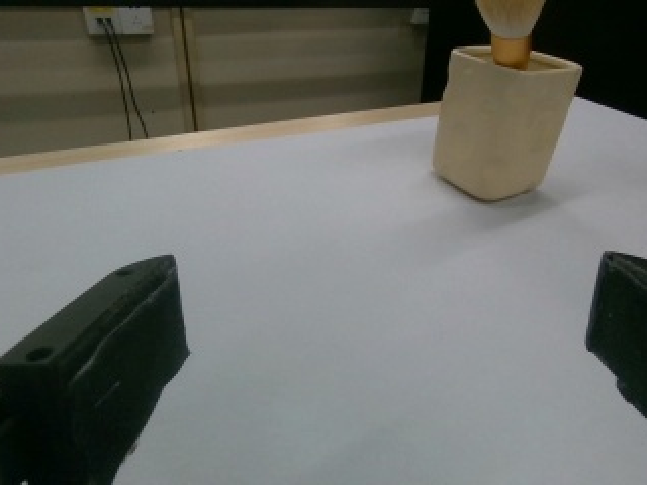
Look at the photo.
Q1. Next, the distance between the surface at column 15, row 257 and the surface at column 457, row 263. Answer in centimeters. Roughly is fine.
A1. Roughly 28 cm.

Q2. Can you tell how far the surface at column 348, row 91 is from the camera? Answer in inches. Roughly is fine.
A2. That's 69 in.

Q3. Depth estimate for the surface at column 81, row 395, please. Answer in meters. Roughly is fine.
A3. 0.06 m, roughly.

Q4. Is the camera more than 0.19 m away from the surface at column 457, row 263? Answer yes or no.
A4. Yes.

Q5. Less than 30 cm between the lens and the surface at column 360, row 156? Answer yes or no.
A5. No.

